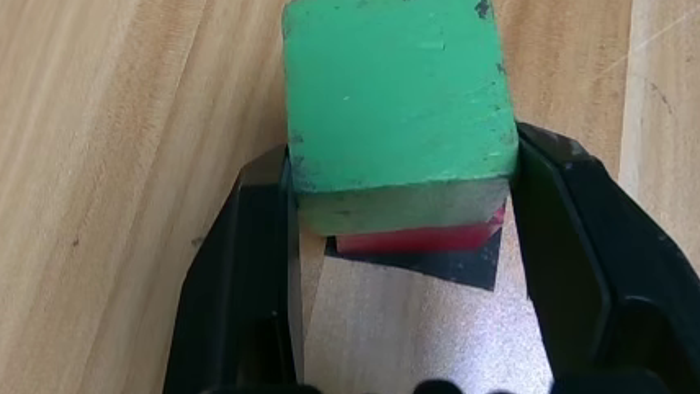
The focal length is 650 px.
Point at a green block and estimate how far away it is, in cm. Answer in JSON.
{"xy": [403, 129], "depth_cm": 11.6}
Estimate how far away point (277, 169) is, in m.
0.113
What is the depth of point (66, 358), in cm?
18.1
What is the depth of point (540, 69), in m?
0.207
